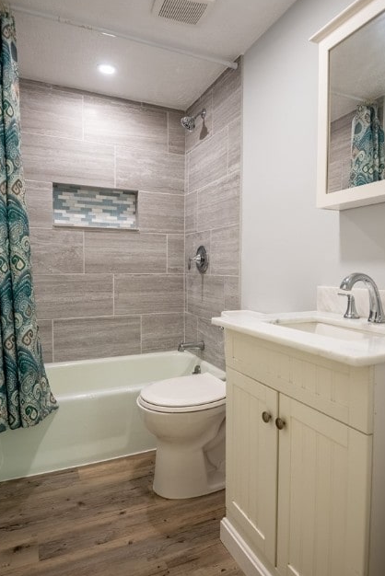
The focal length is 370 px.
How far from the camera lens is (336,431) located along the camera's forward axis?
965mm

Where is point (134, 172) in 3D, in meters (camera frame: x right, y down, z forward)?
(-0.44, -0.90, 2.92)

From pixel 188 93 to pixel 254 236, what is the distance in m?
1.34

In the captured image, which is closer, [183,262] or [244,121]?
[244,121]

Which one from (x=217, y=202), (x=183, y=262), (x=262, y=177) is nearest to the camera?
(x=262, y=177)

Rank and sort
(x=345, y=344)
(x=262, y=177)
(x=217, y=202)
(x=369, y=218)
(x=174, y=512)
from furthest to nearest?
(x=217, y=202), (x=262, y=177), (x=174, y=512), (x=369, y=218), (x=345, y=344)

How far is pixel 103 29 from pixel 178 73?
1.98ft

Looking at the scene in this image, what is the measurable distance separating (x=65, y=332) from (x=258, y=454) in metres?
1.90

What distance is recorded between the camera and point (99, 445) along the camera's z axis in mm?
2259

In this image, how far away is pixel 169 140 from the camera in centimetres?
302

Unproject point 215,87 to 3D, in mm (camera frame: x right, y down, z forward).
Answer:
(165, -1392, 2578)

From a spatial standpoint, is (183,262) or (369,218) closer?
(369,218)

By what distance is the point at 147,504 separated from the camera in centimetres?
182

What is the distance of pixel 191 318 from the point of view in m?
3.03

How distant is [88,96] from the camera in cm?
276

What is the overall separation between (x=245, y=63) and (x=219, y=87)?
1.06 feet

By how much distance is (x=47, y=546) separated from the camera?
5.14 feet

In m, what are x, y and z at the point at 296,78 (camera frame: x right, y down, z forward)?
(0.51, -1.03, 1.80)

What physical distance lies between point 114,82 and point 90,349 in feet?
6.30

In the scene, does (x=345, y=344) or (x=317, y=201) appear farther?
(x=317, y=201)

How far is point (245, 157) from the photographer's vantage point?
2.26 m

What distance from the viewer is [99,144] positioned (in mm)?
2803

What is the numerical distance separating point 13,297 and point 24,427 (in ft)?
2.29
